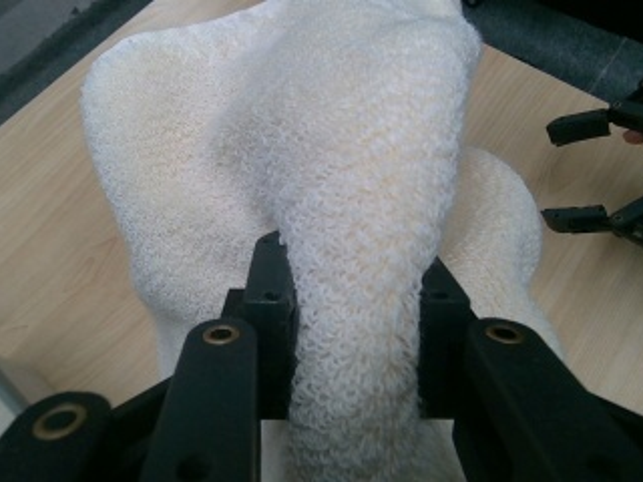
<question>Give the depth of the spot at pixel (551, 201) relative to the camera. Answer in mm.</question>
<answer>In camera coordinates, the spot at pixel (551, 201) has a depth of 384 mm.</answer>
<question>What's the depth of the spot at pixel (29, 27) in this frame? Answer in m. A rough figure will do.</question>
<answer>The distance from the camera to the spot at pixel (29, 27) is 1.25 m.</answer>
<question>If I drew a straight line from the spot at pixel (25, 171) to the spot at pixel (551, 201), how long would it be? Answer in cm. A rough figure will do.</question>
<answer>The real-world distance between the spot at pixel (25, 171) and the spot at pixel (551, 201) is approximately 48 cm.</answer>
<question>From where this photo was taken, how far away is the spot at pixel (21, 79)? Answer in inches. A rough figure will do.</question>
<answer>From where the picture was taken, the spot at pixel (21, 79) is about 47 in away.</answer>
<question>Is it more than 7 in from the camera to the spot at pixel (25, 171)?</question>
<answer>Yep.</answer>
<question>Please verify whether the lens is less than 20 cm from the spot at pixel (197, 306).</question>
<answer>Yep.</answer>
